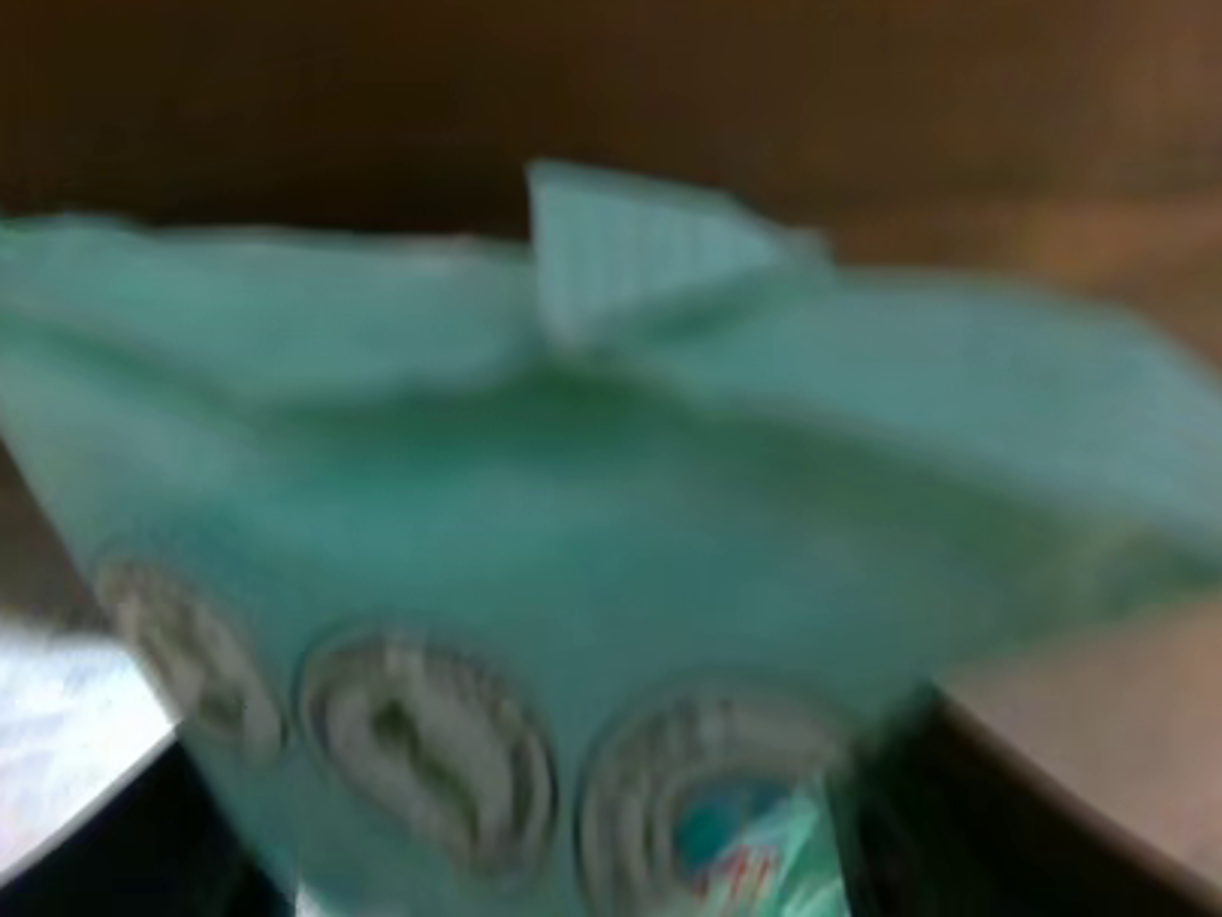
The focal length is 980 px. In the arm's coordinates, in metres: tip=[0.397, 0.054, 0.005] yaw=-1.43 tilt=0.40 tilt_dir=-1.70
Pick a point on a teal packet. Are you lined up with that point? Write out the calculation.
Teal packet: at (550, 520)
Spot straight below the gripper: (487, 630)
Gap right in the image ≈ 0.002 m
Gap up in the image ≈ 0.025 m
Image right, in the arm's axes = (cos(yaw), sin(yaw)) = (cos(-1.43), sin(-1.43)) = (0.140, -0.990)
Image up, in the arm's axes = (-sin(yaw), cos(yaw)) = (0.990, 0.140)
Move = gap right × image right + gap up × image up = 0.002 × (0.140, -0.990) + 0.025 × (0.990, 0.140) = (0.025, 0.002) m
New position = tip + move = (0.397, 0.054) + (0.025, 0.002) = (0.422, 0.056) m
Distance to move = √(0.025² + 0.002²) = 0.025 m
Lined up (within 0.02 m)? 0.025 ≥ 0.02, so no
